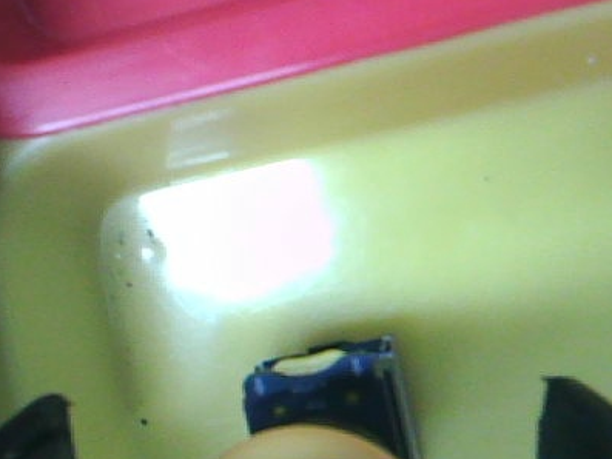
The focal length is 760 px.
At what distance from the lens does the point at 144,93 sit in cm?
14.6

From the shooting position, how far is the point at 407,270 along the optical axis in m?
0.173

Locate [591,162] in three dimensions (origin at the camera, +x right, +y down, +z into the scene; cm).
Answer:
(6.2, -1.5, 16.7)

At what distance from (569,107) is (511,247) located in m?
0.033

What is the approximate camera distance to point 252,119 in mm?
153

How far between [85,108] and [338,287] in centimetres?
6.8

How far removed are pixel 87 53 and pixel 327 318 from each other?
0.078 metres

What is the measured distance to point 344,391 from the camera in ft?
0.446

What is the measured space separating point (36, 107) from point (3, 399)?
0.187ft

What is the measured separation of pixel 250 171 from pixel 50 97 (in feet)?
0.156

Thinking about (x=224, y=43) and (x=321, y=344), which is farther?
(x=321, y=344)

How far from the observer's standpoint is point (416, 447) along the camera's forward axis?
0.549ft

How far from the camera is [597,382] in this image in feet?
0.558

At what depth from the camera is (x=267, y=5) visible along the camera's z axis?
144 millimetres

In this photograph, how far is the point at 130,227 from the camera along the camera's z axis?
7.05 inches

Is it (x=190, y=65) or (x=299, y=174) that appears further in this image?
(x=299, y=174)

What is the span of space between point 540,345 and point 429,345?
24 millimetres

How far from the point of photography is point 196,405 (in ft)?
0.593

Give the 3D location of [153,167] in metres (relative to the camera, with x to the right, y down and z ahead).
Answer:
(-0.034, -0.014, 0.168)

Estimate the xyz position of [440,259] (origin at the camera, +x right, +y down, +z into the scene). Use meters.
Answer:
(0.030, 0.007, 0.172)

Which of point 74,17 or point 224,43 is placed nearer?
point 224,43
